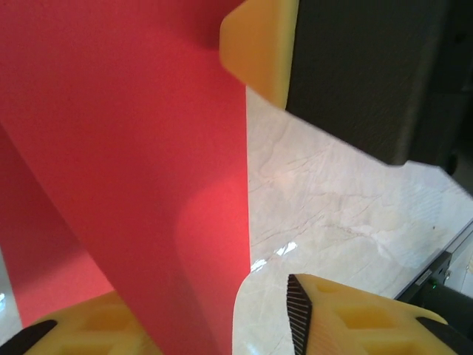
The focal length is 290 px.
Does the end effector need a leftward or rightward shift to align with the red paper at pixel [53, 274]? -> Left.
Find the gripper displacement, left-right and up-down in the camera view, that aligns it with the red sheet at pixel [122, 114]. (Unit: cm) Round it. -> 4 cm to the left, 5 cm up.
Along the approach direction, how far is the red sheet at pixel [122, 114] past the fingertips (cm)? Round it. -> 3 cm.
